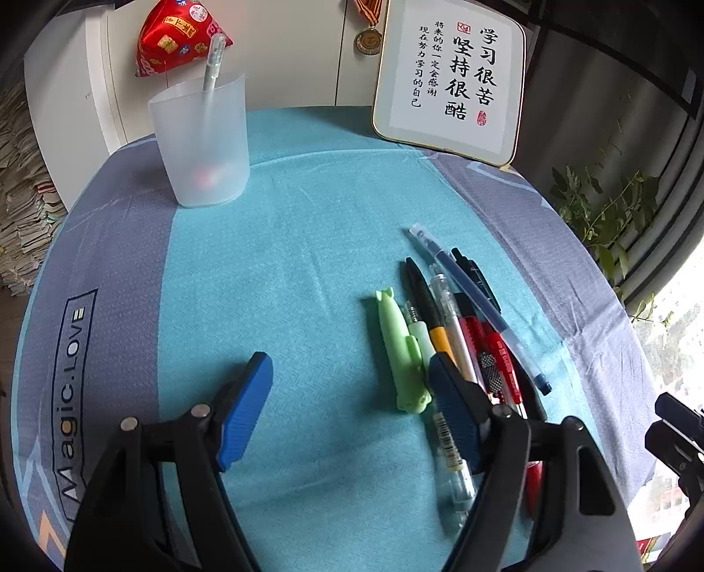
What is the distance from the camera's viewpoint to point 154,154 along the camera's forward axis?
0.240 meters

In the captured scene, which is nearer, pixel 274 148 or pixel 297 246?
pixel 297 246

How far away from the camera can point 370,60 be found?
44.1 cm

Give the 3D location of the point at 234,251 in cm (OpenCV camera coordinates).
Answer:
(-7.8, -2.3, 16.4)

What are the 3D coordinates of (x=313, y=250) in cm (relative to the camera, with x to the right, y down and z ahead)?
(-2.6, -2.4, 17.2)

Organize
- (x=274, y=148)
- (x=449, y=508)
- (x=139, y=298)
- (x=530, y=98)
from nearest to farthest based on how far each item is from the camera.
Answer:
1. (x=449, y=508)
2. (x=139, y=298)
3. (x=274, y=148)
4. (x=530, y=98)

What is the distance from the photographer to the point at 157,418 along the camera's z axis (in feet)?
0.318

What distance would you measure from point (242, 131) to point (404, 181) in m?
0.149

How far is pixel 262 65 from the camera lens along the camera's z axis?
1.303 ft

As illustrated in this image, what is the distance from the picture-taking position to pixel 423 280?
16.1 cm

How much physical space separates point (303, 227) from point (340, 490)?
0.161 m

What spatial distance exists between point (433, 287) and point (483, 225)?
104 millimetres

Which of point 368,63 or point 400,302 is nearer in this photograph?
point 400,302

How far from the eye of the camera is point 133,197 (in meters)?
0.187

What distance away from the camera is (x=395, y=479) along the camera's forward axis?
98 millimetres

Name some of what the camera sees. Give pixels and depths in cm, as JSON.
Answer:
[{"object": "pens", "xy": [444, 326], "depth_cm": 14.0}]

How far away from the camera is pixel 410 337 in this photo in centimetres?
13.2

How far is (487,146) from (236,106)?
292 millimetres
